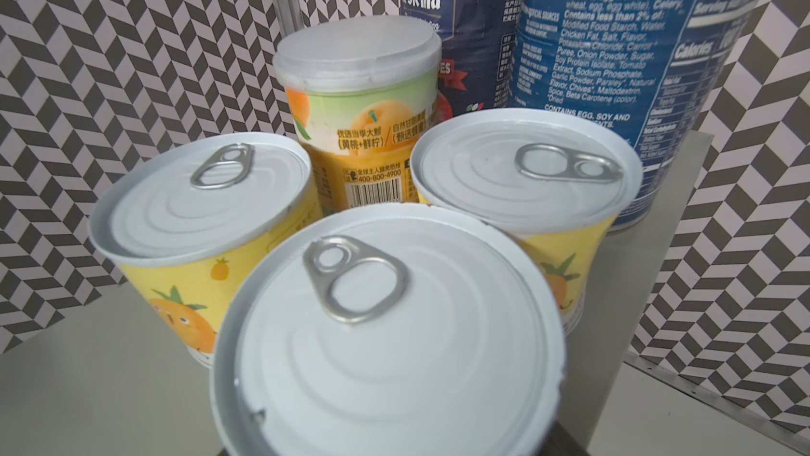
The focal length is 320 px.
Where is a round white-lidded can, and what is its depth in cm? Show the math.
Position in the image: (391, 348)
Edge pixels: (215, 362), (564, 362)
Size in the image = 564 − 215 = 349 px
Real size ≈ 7.1 cm
Distance from the camera = focal length × real size / size in the image = 320 × 7.1 / 349 = 6.5 cm
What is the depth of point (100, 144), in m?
0.458
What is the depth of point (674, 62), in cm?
11.6
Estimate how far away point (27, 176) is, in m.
0.413
